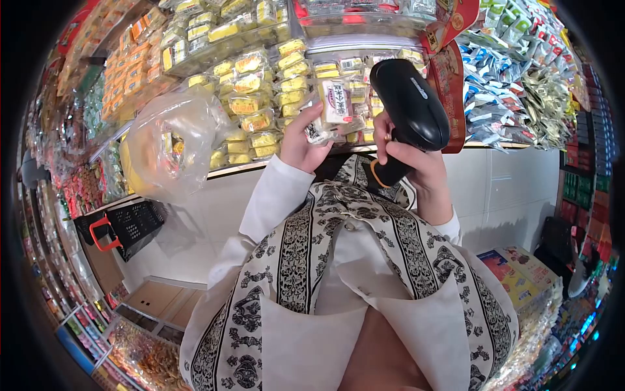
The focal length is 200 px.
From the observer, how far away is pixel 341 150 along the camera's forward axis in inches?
18.81

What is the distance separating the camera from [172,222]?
1.55m

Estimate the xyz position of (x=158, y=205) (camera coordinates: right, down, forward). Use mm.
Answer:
(-1626, 13, 1566)

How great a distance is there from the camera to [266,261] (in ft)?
0.70

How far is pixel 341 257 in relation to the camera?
20.2cm

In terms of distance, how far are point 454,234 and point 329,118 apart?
0.27 m

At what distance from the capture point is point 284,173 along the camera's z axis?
0.953 ft

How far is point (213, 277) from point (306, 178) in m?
0.24

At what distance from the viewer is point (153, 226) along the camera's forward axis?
1422mm

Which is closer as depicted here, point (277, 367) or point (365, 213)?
point (277, 367)

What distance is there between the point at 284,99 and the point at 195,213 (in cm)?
141.8

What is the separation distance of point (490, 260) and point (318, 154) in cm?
137.6

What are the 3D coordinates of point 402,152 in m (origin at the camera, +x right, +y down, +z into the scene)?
(0.083, -0.050, 0.179)

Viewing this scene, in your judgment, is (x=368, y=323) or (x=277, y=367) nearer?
(x=277, y=367)

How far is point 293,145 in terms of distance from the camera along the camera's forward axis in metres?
0.27

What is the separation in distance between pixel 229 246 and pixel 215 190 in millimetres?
1100

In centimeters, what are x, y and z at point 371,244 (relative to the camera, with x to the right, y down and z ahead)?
(5.8, 4.5, 21.0)

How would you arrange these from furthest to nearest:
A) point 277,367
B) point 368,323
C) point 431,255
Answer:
point 431,255
point 368,323
point 277,367

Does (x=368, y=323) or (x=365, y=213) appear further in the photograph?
(x=365, y=213)

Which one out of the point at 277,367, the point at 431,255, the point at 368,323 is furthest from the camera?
the point at 431,255

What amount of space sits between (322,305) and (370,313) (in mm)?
47

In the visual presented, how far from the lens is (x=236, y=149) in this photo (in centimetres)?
41.4

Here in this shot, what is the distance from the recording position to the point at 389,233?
20.6cm
